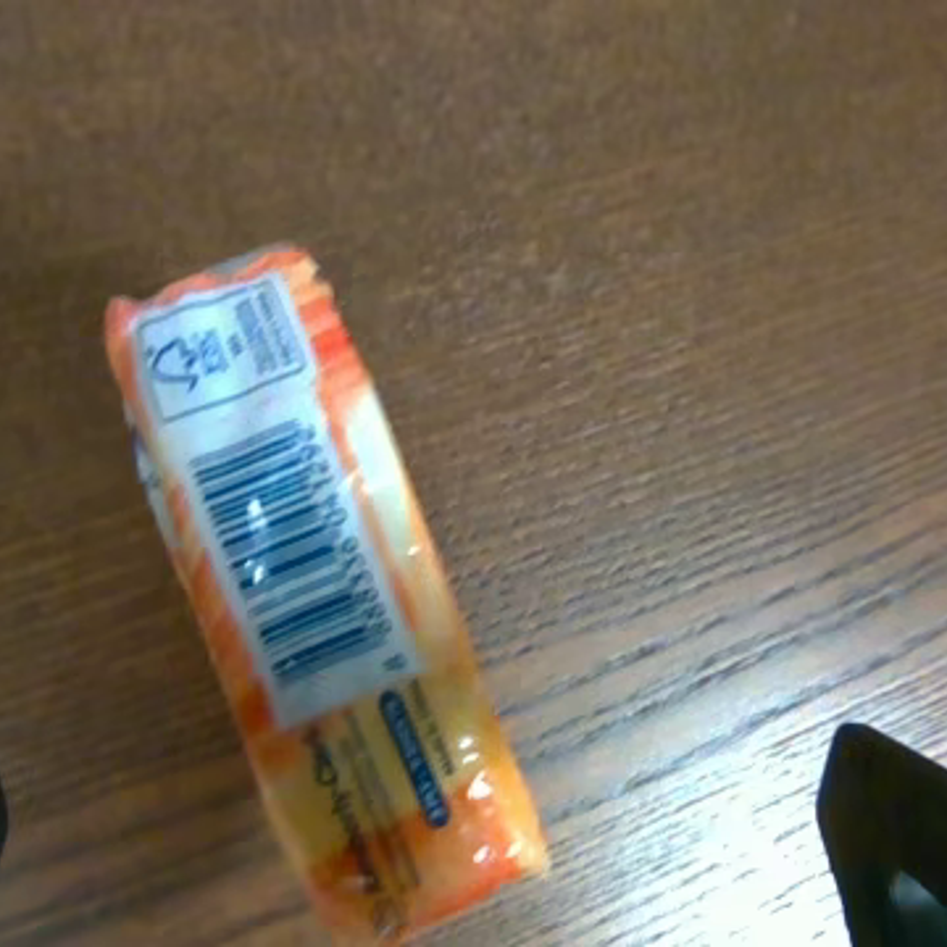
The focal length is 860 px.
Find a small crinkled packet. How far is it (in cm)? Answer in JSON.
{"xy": [401, 806], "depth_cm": 8.6}
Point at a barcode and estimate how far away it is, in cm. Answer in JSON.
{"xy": [272, 498], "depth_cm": 8.6}
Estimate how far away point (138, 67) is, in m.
0.14
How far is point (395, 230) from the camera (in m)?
0.15
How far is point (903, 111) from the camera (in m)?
0.17
